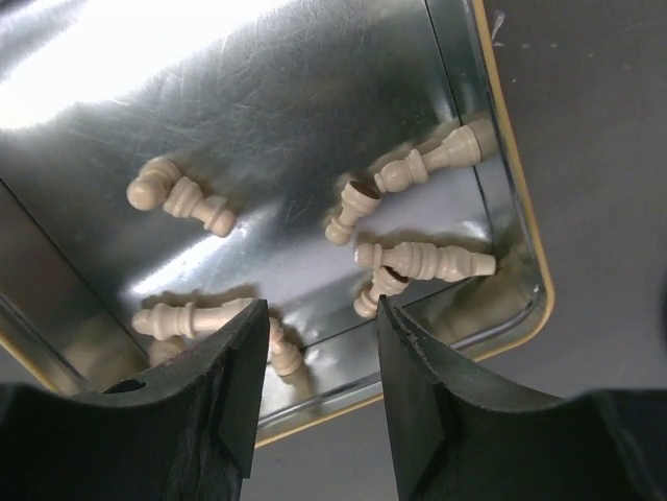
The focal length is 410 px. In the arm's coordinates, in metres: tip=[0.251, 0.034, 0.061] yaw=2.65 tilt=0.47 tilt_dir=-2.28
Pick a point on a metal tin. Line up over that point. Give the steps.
Metal tin: at (292, 104)
Where the gripper would land: (313, 256)
Gap right in the image ≈ -0.008 m
Gap up in the image ≈ 0.067 m
Image right, in the arm's axes = (cos(yaw), sin(yaw)) = (cos(2.65), sin(2.65)) = (-0.882, 0.472)
Image up, in the arm's axes = (-sin(yaw), cos(yaw)) = (-0.472, -0.882)
Move = gap right · image right + gap up · image up = -0.008 · (-0.882, 0.472) + 0.067 · (-0.472, -0.882) = (-0.025, -0.063) m
New position = tip + move = (0.251, 0.034) + (-0.025, -0.063) = (0.226, -0.029) m
Length of the move = √((-0.025)² + (-0.063)²) = 0.068 m
Lined up to begin with (within 0.02 m)? 0.068 ≥ 0.02, so no
